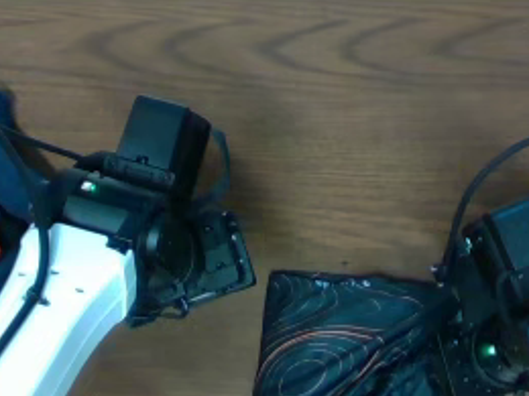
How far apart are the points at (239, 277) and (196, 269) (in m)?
0.04
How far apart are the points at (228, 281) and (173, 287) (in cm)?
5.2
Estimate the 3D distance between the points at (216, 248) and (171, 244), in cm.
13.7
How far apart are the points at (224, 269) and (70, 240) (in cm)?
20.9
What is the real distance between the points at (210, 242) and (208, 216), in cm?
2.2
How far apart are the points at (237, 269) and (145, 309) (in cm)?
8.1
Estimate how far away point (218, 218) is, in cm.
74.1
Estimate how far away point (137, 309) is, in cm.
74.5
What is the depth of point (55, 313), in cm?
50.5
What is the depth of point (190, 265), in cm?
69.7
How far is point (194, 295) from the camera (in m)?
0.74
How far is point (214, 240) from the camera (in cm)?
73.9
